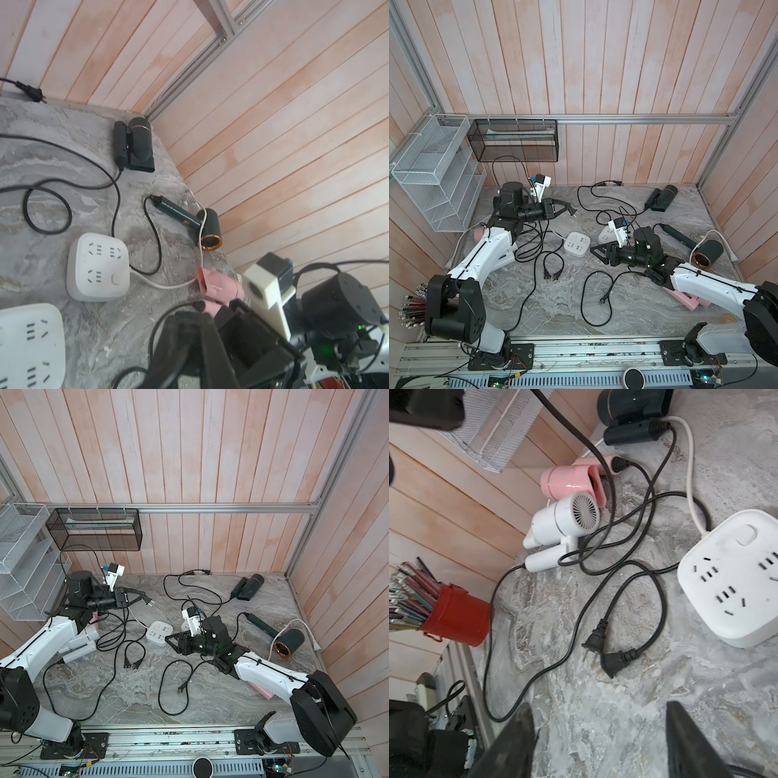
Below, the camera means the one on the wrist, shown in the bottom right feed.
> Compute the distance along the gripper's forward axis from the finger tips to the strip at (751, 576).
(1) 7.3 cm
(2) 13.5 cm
2
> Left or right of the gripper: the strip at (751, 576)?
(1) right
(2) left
1
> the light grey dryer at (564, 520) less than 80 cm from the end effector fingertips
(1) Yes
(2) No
1
